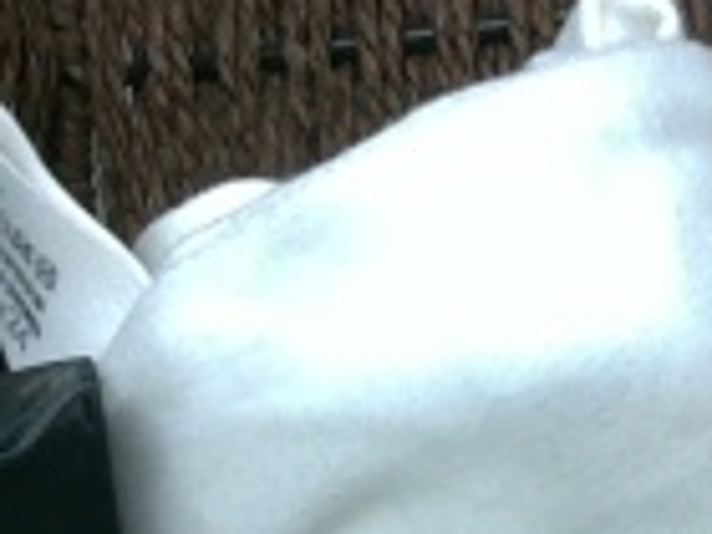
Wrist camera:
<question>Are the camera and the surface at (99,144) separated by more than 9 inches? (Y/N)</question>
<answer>N.</answer>
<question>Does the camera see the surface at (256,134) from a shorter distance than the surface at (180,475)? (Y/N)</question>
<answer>N.</answer>
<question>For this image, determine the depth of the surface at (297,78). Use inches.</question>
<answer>6.0 inches.</answer>
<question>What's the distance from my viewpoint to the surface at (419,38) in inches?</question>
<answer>5.9 inches.</answer>
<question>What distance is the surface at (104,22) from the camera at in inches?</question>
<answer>6.4 inches.</answer>
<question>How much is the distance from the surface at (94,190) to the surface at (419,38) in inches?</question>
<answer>1.9 inches.</answer>
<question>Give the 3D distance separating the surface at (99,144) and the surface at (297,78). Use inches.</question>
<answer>1.1 inches.</answer>
